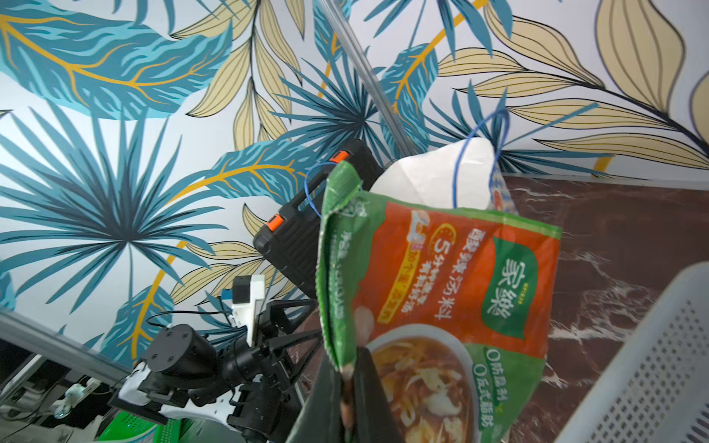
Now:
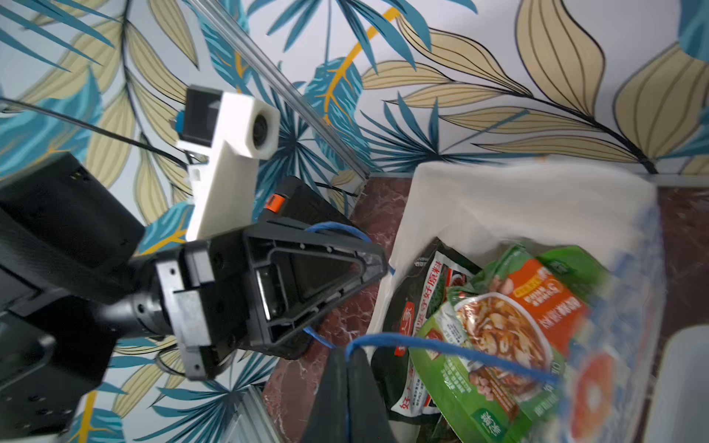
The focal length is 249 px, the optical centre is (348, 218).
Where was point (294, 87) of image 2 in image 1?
[373, 72]
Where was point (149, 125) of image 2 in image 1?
[257, 73]
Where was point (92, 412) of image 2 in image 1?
[156, 289]
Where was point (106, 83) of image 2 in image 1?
[239, 33]
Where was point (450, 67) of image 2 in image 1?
[526, 55]
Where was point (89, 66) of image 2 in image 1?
[231, 18]
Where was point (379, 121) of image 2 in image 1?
[445, 111]
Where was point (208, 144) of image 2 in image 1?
moved
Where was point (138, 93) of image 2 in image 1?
[257, 46]
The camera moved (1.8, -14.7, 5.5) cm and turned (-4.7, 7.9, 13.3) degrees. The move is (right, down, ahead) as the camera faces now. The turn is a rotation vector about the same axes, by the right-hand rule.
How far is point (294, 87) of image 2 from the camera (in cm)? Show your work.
In image 1: (373, 72)
Lens distortion: small, but non-square pixels can throw off triangulation
Depth by eye ≈ 68.7 cm
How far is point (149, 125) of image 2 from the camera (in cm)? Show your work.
In image 1: (257, 73)
Lens distortion: small, but non-square pixels can throw off triangulation
Depth by eye ≈ 52.2 cm
